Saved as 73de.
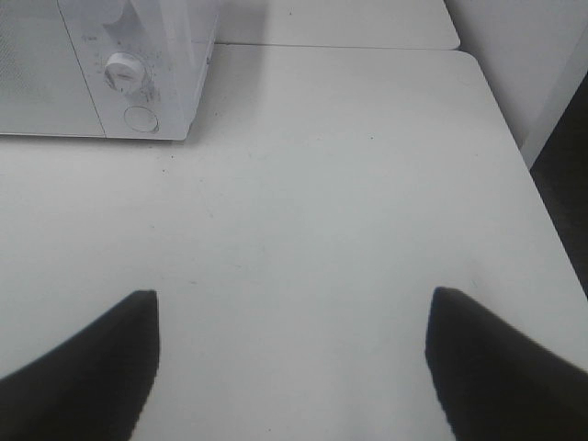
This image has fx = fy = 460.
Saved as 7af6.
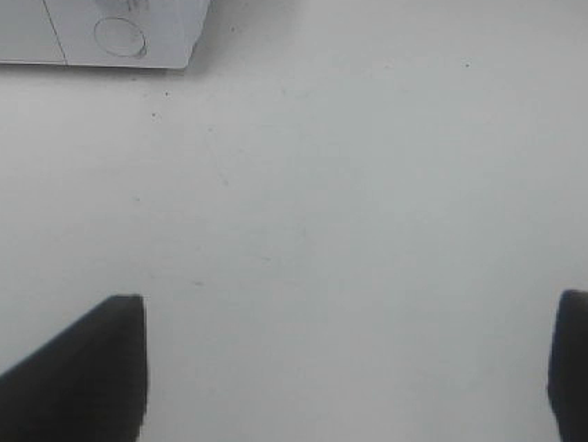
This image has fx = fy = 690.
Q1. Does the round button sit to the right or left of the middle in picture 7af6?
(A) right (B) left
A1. B

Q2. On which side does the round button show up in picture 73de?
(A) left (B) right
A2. A

